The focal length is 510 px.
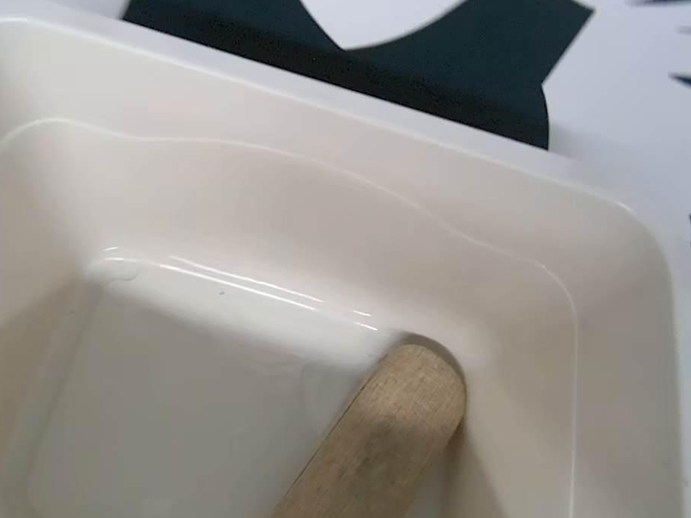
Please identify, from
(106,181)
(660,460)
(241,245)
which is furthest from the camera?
(241,245)

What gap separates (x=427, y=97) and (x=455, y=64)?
2.7cm

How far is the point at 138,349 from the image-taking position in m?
0.32

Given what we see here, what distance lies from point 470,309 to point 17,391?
267mm

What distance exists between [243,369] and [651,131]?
0.28 meters

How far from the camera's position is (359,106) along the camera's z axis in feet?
0.73

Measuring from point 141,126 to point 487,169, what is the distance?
0.526 ft

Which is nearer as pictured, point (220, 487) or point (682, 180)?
point (220, 487)

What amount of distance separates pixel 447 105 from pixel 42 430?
0.31m

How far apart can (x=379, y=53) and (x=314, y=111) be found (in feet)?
0.40

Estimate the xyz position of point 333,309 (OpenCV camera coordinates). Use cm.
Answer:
(-1.0, 3.2, 34.2)

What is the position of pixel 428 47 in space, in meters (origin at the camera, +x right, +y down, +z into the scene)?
(0.046, -0.113, 0.311)

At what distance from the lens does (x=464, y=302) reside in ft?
0.98

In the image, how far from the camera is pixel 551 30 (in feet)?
0.95

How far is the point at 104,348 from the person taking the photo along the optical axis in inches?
12.25

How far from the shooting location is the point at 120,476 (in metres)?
0.28

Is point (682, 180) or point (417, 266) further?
point (682, 180)

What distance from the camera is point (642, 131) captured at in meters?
0.32

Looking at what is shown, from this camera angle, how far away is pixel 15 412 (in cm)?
27.4

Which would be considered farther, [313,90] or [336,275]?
[336,275]

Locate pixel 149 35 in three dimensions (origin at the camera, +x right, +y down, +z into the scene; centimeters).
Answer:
(-8.5, -8.9, 21.9)

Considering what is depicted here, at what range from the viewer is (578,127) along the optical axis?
1.079 feet

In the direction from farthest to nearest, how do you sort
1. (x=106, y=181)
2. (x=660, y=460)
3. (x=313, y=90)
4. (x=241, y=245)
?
(x=241, y=245)
(x=106, y=181)
(x=313, y=90)
(x=660, y=460)
